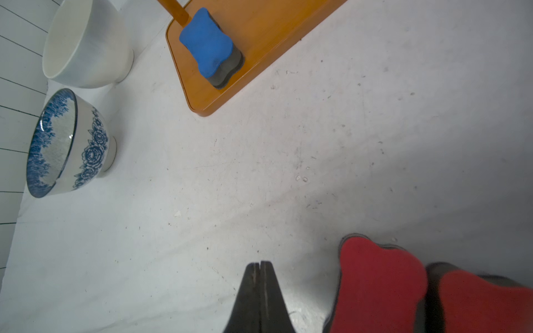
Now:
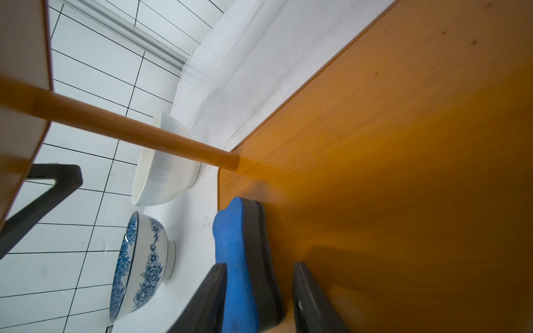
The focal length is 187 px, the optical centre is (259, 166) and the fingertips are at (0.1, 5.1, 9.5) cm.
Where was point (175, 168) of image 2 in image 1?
[108, 42]
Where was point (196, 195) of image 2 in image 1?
[136, 82]
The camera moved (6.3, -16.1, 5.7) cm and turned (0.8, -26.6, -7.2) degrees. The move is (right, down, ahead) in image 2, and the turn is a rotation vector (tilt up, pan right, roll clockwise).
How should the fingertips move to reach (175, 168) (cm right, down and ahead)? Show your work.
In image 1: (108, 42)
Lens distortion: small
Without the rotation = (108, 42) rotated by (-0.8, 26.6, 7.2) degrees = (231, 59)
Disparity in y = 59 - 168 = -109 px
Pixels from centre = 59 - 166 = -107 px
Depth = (focal length * move down - pixels from centre * move ahead) / disparity = (187 * (-16.1) - (-107) * 5.7) / (-109) = (-3010.7 - (-609.9)) / (-109) = -2400.8 / (-109) = 22.0 cm
Right of the camera = (x - centre x) * depth / focal length = (175 - 259) * 22.0 / 187 = -9.9 cm
Down from the camera = (y - centre y) * depth / focal length = (168 - 166) * 22.0 / 187 = 0.2 cm
Offset = (right, down, depth) - fingertips = (-9.9, 0.2, 22.0) - (0.1, 5.1, 9.5) = (-10.0, -4.9, 12.5) cm
Would the fingertips close on that exact spot? no
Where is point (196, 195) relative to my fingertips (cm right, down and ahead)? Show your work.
In image 1: (136, 82)
Lens distortion: small
Without the rotation = (136, 82) rotated by (-0.8, 26.6, 7.2) degrees = (246, 90)
Disparity in y = 90 - 195 = -105 px
Pixels from centre = 90 - 166 = -76 px
Depth = (focal length * move down - pixels from centre * move ahead) / disparity = (187 * (-16.1) - (-76) * 5.7) / (-105) = (-3010.7 - (-433.2)) / (-105) = -2577.5 / (-105) = 24.5 cm
Right of the camera ≈ -8.3 cm
Down from the camera ≈ 3.5 cm
Offset = (right, down, depth) - fingertips = (-8.3, 3.5, 24.5) - (0.1, 5.1, 9.5) = (-8.4, -1.6, 15.0) cm
Would the fingertips close on that exact spot? no
